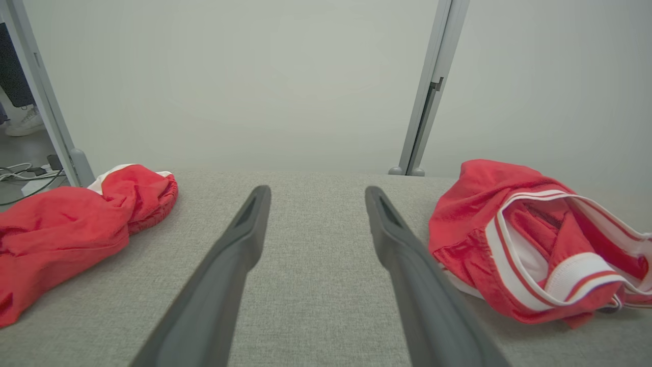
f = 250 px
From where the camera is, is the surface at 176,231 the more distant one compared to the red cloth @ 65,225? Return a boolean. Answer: true
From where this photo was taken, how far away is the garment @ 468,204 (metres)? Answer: 0.247 metres
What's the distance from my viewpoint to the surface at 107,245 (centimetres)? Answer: 21.6 centimetres
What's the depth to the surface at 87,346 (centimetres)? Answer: 17.3 centimetres
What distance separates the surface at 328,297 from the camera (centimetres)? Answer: 21.9 centimetres
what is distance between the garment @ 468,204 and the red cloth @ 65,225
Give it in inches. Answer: 14.6 inches
